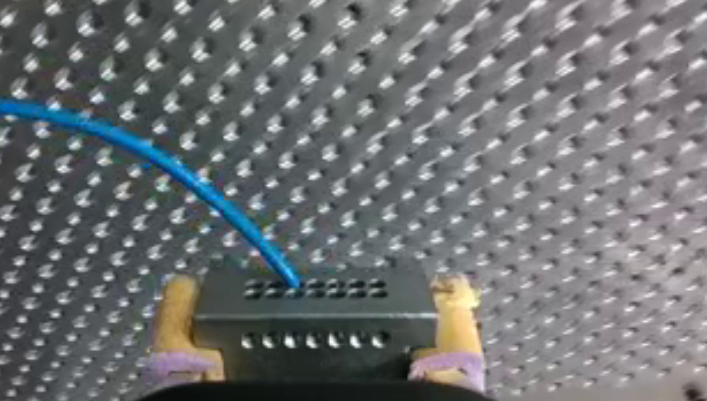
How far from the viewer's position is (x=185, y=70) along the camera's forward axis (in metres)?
0.281

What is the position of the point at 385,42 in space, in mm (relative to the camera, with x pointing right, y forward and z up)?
(13, 276, 62)

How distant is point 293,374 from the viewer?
0.118 meters

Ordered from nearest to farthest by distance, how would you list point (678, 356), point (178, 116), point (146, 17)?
point (146, 17), point (178, 116), point (678, 356)

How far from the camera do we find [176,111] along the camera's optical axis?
11.55 inches

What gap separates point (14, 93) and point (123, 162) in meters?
0.053

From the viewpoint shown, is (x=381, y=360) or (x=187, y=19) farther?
(x=187, y=19)

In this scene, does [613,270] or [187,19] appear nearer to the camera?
[187,19]

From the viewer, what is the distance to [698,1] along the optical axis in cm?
26.8

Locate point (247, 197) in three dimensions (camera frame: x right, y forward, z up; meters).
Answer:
(-0.050, 0.323, 0.002)

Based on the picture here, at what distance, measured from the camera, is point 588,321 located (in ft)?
1.243

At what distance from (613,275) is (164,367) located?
0.965ft

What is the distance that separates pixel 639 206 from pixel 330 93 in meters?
0.154

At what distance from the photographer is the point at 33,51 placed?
0.900ft

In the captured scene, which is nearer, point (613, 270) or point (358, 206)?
point (358, 206)

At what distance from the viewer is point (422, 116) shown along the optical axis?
0.976 ft

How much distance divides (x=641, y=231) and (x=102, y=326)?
0.931 ft

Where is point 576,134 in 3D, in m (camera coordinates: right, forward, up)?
(0.095, 0.305, 0.028)

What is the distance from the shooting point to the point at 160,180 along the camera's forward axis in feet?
1.039

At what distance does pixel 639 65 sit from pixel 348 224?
14.2cm

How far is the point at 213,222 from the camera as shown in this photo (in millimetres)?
332

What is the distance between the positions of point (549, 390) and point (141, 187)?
0.263 metres

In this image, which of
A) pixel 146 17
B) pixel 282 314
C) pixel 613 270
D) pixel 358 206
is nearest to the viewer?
pixel 282 314
